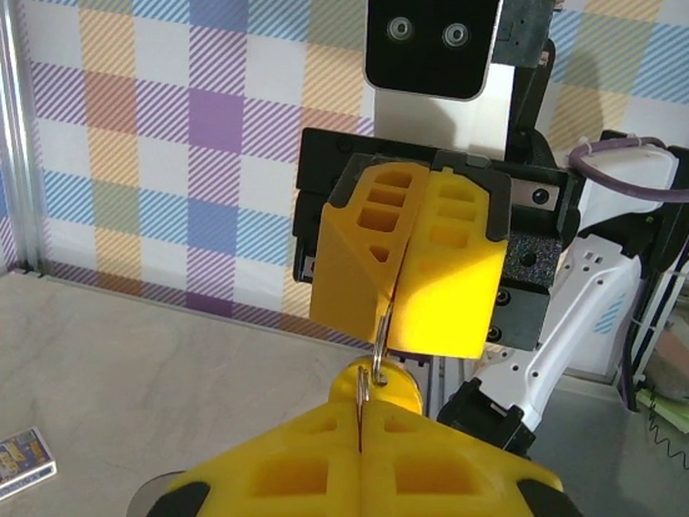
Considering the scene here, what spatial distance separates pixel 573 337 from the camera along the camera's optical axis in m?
0.457

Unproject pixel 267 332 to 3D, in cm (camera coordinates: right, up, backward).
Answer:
(-12.1, -11.7, -78.0)

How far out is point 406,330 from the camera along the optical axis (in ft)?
0.355

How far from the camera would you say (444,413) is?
477 millimetres

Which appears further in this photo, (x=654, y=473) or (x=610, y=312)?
(x=610, y=312)

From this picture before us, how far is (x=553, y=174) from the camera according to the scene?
17.6 centimetres

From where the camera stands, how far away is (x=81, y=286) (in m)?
0.828

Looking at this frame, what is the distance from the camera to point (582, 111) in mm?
643

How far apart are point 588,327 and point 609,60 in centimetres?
37.0

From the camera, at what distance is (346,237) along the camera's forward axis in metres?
0.121

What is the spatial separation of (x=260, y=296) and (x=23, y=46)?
54.0cm

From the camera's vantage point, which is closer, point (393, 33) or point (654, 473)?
point (393, 33)

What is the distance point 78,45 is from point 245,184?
328mm

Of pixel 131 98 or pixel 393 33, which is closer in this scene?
pixel 393 33

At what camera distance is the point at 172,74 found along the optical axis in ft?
2.417

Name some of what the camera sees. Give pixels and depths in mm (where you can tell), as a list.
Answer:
- key (386, 385)
- thin silvery keyring (383, 327)
- card box (1, 467): 484 mm

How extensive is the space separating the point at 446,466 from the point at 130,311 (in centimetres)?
79.4

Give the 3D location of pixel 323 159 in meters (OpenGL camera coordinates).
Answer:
(-0.008, 0.037, -0.180)
